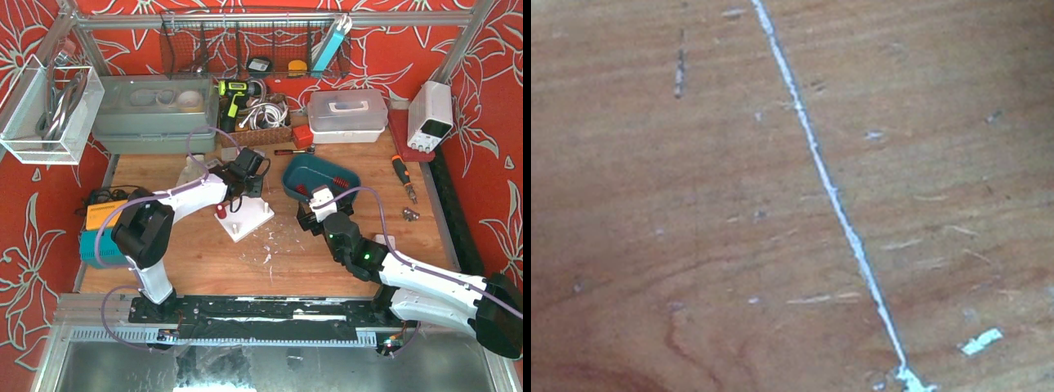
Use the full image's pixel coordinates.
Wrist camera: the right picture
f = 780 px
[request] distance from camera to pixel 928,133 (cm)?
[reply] 19.1 cm
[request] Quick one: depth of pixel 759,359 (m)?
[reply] 0.169 m
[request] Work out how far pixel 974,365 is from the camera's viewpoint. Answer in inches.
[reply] 7.0 in
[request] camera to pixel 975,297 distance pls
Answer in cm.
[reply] 18.2 cm
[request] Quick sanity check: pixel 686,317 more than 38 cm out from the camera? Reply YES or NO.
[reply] NO
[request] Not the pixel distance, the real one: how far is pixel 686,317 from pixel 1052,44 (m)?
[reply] 0.112 m
